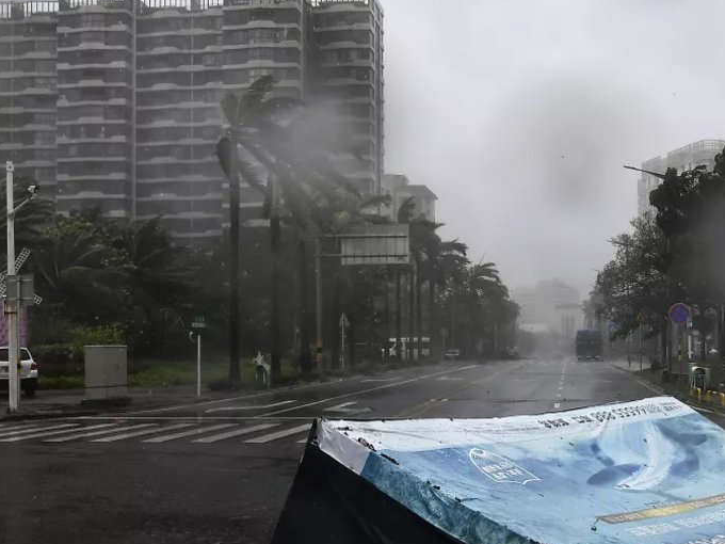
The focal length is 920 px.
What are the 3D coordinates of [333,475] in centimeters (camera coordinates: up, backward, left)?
(-125, -570, 18)

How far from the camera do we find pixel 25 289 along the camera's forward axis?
878 inches

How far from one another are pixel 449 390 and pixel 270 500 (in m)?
21.7

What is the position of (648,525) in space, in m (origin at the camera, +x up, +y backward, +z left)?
(-1.57, -5.58, -1.77)

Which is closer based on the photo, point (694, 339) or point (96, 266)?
point (96, 266)

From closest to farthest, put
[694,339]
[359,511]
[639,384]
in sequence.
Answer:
[359,511] < [639,384] < [694,339]

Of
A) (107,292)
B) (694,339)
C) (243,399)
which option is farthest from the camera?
(694,339)

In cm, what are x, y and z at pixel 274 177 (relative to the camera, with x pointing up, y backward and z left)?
(390, -3858, 359)

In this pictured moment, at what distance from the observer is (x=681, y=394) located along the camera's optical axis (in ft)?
92.2

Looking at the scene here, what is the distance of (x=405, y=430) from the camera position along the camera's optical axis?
6126mm

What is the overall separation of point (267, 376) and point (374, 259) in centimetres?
1209

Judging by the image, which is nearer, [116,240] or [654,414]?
[654,414]

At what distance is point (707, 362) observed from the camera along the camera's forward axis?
40.9 metres

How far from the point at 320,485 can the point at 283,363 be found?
48074mm

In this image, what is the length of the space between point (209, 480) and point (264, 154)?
27.8 m

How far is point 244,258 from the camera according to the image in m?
63.7

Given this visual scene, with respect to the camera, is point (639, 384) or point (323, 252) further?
point (323, 252)

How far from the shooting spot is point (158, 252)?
51.0 metres

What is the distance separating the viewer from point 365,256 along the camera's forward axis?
45848 mm

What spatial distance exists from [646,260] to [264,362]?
62.6 ft

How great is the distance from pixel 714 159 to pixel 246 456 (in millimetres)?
28649

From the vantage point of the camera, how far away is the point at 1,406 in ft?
78.9

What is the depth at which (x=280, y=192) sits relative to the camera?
3925 cm
